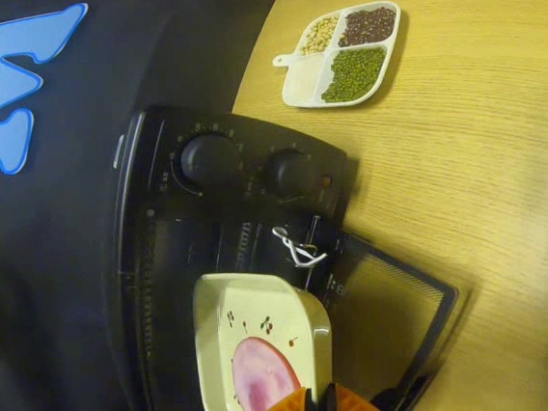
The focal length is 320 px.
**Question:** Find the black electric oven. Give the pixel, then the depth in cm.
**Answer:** column 197, row 189, 20 cm

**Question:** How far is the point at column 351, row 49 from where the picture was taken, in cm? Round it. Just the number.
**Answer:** 28

